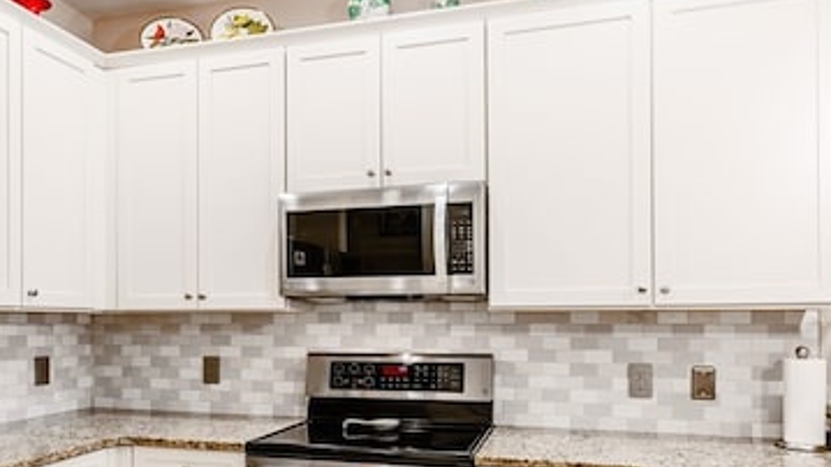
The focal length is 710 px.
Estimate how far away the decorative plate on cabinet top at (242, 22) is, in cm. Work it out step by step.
Edge pixels: (210, 28), (271, 19)
Real size ≈ 24.9 cm
Size in pixels = sqrt((271 - 210)^2 + (28 - 19)^2) = 62 px
Depth = focal length * real size / size in pixels = 710 * 24.9 / 62 = 285.1 cm
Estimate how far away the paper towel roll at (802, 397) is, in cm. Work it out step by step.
Edge pixels: (806, 356), (806, 451)
Real size ≈ 29.7 cm
Size in pixels = 451 - 356 = 95 px
Depth = focal length * real size / size in pixels = 710 * 29.7 / 95 = 222.0 cm
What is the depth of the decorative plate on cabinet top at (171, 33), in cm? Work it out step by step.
Edge pixels: (139, 39), (201, 31)
Real size ≈ 26.7 cm
Size in pixels = sqrt((201 - 139)^2 + (39 - 31)^2) = 63 px
Depth = focal length * real size / size in pixels = 710 * 26.7 / 63 = 300.9 cm
